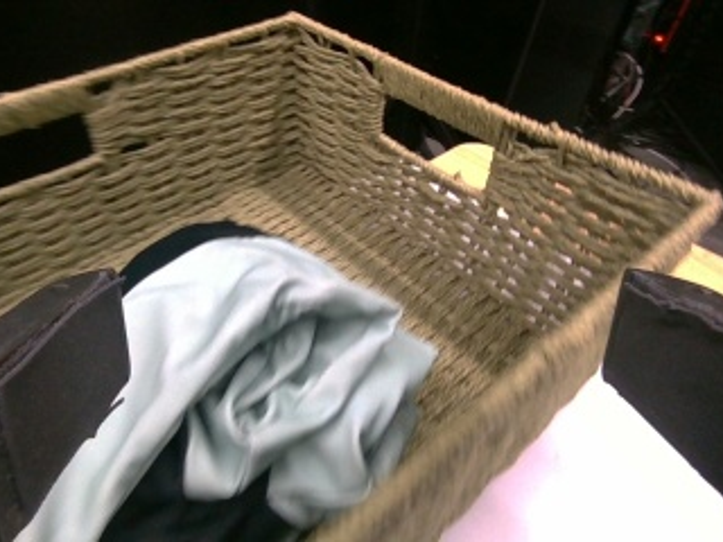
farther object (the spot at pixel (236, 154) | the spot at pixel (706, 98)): The spot at pixel (706, 98)
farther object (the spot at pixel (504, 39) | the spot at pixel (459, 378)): The spot at pixel (504, 39)
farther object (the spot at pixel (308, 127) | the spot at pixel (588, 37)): The spot at pixel (588, 37)
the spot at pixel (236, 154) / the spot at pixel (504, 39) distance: 41.3 inches
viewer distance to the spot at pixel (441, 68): 50.7 inches
